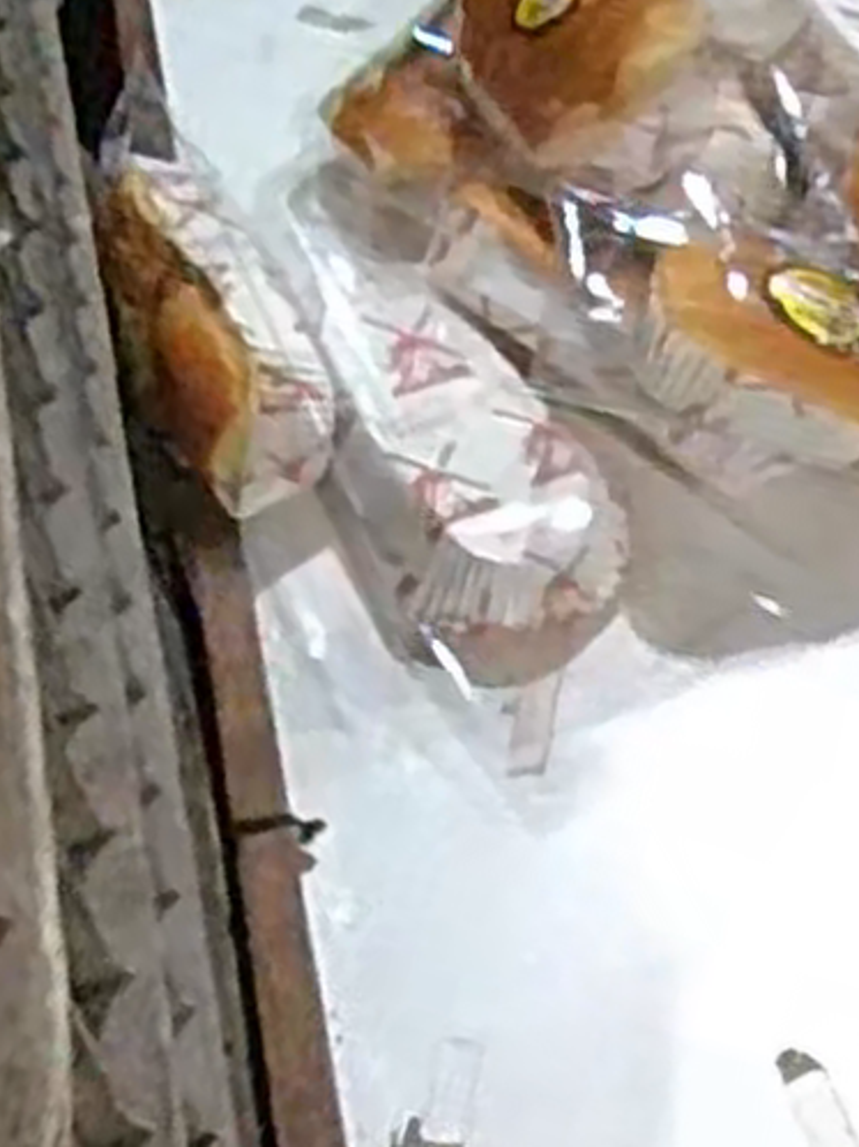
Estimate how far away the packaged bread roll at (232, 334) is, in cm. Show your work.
Opposite edges: (103, 172), (300, 492)
Physical span ~ 12.9 cm
Apparent span = sqrt((300 - 103)**2 + (492 - 172)**2) = 376 px
Focal length ~ 1770 px
Distance from the camera = focal length * physical span / apparent span = 1770 * 12.9 / 376 = 60.7 cm
